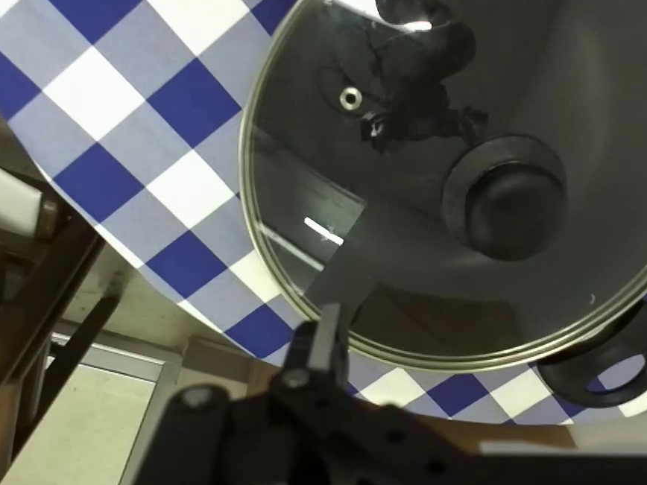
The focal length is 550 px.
Give an estimate of the distance between the dark knob at (516, 196) and the pot handle at (569, 371). (Unit: millimeters)
About 166 mm.
Tell me how far into the scene the dark knob at (516, 196) sits, measured from the camera. (Unit: millimeters)
Estimated at 232 mm.
How wide must the gripper open to fit around the dark knob at (516, 196), in millimeters?
Close to 42 mm.
